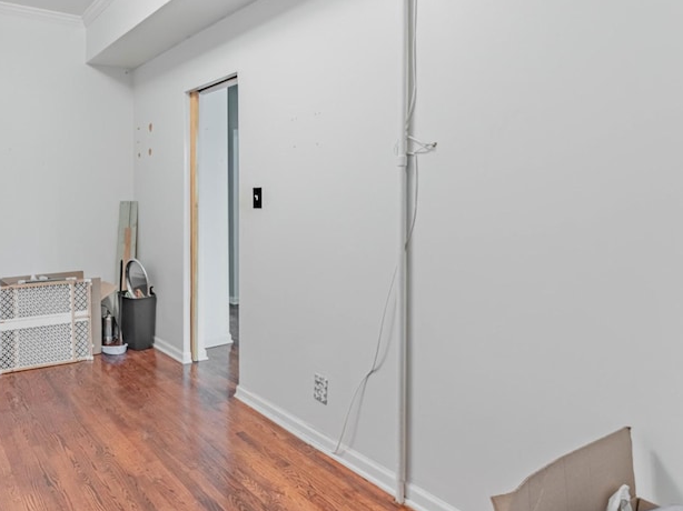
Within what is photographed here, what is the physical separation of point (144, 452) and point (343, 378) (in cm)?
103

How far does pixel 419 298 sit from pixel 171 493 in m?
1.30

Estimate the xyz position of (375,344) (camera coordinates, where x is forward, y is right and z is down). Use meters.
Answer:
(2.42, 0.14, 0.38)

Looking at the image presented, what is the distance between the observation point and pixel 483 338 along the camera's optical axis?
196 cm

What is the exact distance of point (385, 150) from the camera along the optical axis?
233 cm

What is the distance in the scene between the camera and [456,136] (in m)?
2.03

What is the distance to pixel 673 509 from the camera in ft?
4.41

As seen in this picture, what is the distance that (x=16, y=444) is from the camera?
279cm

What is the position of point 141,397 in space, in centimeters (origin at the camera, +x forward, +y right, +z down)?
(348, -123, 87)

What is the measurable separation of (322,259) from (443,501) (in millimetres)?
1183

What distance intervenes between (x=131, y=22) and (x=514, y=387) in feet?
10.9

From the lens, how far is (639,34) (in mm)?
1521

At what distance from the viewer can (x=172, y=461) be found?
2619 mm

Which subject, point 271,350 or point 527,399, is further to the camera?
point 271,350

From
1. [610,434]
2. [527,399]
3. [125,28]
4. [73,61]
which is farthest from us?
[73,61]

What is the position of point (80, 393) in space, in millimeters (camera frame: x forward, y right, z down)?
(3541, -1629, 865)

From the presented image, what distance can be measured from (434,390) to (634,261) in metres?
0.90

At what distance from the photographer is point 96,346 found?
4420 mm

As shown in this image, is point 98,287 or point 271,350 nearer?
point 271,350

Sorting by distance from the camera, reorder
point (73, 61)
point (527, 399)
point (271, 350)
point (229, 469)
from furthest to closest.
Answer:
point (73, 61) > point (271, 350) > point (229, 469) > point (527, 399)

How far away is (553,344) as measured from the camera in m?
1.75

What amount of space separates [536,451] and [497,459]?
167 mm

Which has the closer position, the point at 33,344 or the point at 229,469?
the point at 229,469
